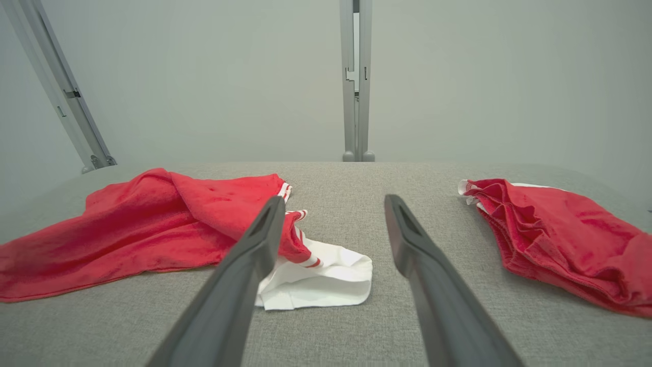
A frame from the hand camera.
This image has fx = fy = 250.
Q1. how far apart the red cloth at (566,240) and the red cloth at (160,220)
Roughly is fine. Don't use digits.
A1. seventeen inches

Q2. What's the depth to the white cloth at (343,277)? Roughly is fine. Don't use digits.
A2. nine inches

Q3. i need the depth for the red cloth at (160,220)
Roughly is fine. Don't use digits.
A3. twelve inches

